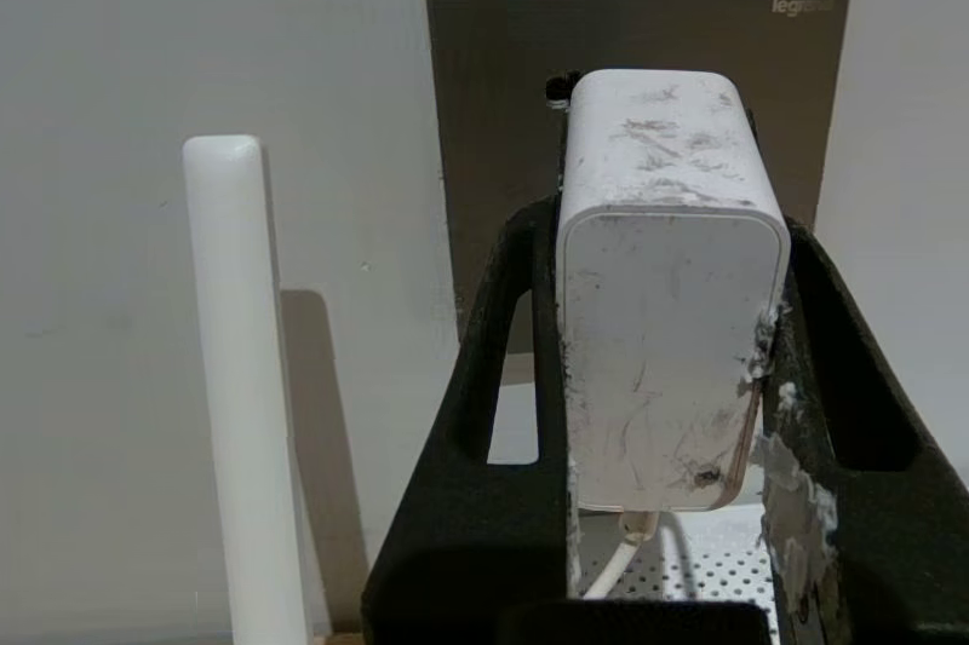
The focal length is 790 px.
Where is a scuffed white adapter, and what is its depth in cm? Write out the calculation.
Position in the image: (674, 236)
Opposite edges: (558, 288), (780, 293)
Size in pixels = √((780 - 558)² + (293 - 288)²) = 222 px
True size ≈ 2.9 cm
Depth = focal length × true size / size in pixels = 790 × 2.9 / 222 = 10.3 cm
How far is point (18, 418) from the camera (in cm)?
19.2
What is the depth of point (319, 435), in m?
0.205
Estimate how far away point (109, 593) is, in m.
0.223
